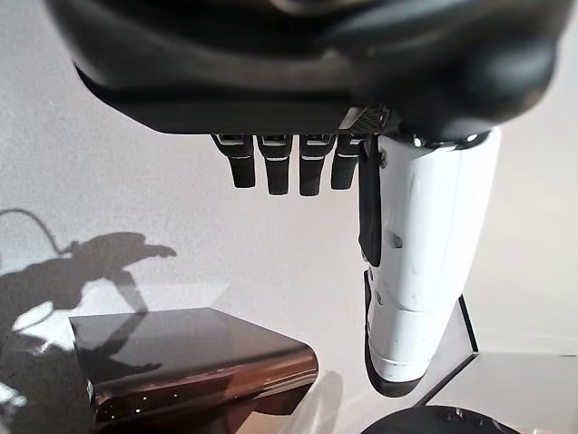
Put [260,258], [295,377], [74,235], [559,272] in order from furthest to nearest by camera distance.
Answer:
[559,272], [260,258], [74,235], [295,377]

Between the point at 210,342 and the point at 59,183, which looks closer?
the point at 210,342

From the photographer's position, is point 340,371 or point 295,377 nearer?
point 295,377

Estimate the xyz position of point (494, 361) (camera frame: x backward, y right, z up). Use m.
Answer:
(-1.385, 0.992, -0.698)

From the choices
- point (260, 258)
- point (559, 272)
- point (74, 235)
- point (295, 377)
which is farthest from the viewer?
point (559, 272)

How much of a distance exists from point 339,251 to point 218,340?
718mm

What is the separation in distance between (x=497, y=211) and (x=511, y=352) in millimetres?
707

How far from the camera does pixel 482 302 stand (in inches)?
58.99

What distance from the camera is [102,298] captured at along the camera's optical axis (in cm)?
59.8

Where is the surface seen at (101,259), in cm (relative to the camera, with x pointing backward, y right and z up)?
(-61.2, -38.6, -8.7)

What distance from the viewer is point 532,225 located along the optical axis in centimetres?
130.7

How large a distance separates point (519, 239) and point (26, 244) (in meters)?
1.76

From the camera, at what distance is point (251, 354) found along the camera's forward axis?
387 mm

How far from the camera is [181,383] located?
1.008 ft

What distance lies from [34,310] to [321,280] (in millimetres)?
729

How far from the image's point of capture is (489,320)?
1.48 metres

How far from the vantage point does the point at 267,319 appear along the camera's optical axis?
826mm

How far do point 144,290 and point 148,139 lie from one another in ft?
1.21

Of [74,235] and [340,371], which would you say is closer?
[74,235]

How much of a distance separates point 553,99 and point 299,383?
5.083ft

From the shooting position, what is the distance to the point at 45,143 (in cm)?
60.1

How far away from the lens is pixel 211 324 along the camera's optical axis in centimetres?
54.9

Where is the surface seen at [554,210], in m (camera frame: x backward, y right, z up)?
(-1.242, 1.165, 0.030)
